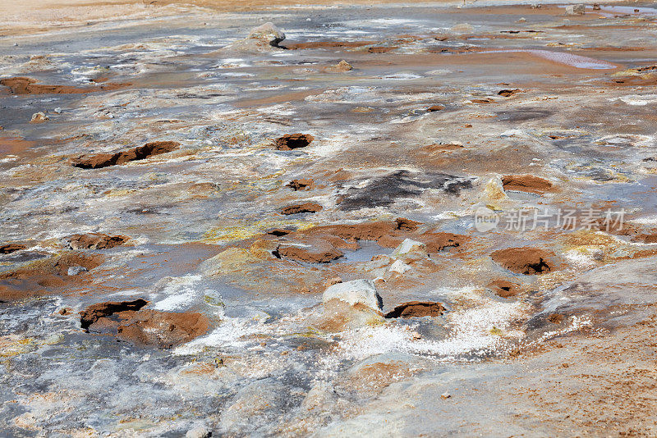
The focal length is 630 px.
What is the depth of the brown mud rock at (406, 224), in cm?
727.7
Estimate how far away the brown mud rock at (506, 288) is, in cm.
552.7
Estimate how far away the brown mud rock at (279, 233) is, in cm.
722.7
